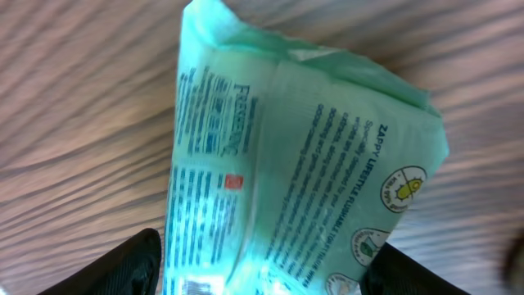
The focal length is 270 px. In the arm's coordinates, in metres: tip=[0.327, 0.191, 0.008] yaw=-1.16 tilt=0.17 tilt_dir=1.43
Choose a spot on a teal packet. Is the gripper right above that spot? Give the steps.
Teal packet: at (309, 152)
Where the gripper would land: (265, 219)
Gap right in the image ≈ 0.015 m
Gap up in the image ≈ 0.037 m
Image right, in the arm's axes = (cos(yaw), sin(yaw)) = (cos(-1.16), sin(-1.16)) = (0.399, -0.917)
Image up, in the arm's axes = (-sin(yaw), cos(yaw)) = (0.917, 0.399)
Move = gap right × image right + gap up × image up = 0.015 × (0.399, -0.917) + 0.037 × (0.917, 0.399) = (0.040, 0.001) m
Target = tip + move = (0.327, 0.191) + (0.040, 0.001) = (0.367, 0.192) m
Distance to move = √(0.040² + 0.001²) = 0.040 m
Lined up (within 0.02 m)? 0.040 ≥ 0.02, so no
